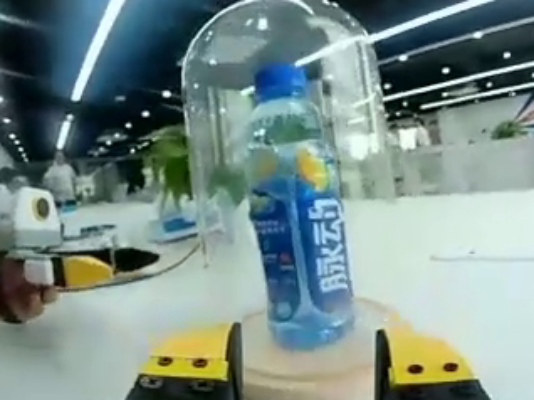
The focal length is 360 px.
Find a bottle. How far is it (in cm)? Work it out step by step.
Pixel: (293, 187)
Edge pixels: (251, 213), (339, 199)
Apparent size = sqrt((339 - 251)^2 + (213 - 199)^2) = 89 px
Physical size: about 6.2 cm
Depth = focal length * physical size / apparent size = 360 * 6.2 / 89 = 25.1 cm
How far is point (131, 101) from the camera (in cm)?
480.5
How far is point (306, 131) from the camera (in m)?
0.24
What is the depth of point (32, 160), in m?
4.37
